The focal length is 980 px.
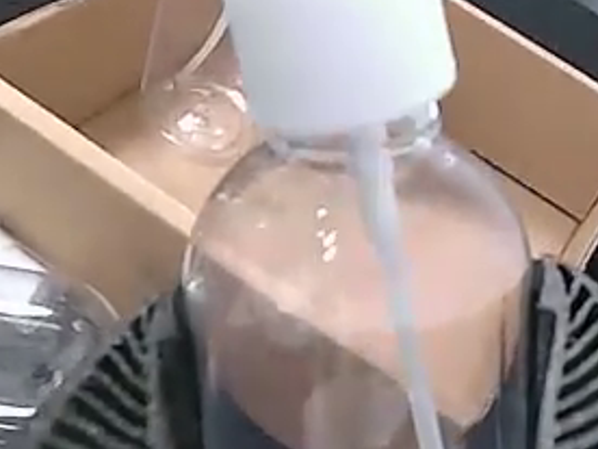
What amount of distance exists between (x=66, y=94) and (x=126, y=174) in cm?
7.5

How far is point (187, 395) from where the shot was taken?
0.392 ft

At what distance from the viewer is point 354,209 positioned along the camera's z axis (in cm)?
10.9

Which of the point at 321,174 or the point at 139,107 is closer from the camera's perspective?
the point at 321,174

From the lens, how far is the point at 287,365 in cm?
11.2

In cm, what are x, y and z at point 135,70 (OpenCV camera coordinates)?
(-5.3, -5.1, 32.7)

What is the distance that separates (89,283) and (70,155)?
39mm

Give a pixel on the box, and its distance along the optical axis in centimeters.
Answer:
(27, 105), 24.2 centimeters

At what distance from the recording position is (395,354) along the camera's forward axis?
109 mm

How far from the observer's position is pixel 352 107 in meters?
0.103

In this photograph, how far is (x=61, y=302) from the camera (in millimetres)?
252

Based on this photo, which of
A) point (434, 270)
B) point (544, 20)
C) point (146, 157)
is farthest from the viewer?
point (544, 20)

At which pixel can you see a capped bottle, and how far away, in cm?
(339, 226), 11.0 cm

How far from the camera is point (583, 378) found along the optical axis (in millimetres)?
105

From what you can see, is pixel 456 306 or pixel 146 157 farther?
pixel 146 157

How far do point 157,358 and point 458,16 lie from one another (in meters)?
0.235

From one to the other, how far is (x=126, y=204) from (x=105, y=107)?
95 mm

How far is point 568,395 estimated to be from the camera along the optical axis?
10.3cm

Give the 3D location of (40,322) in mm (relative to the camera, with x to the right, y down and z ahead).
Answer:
(-61, 23, 246)
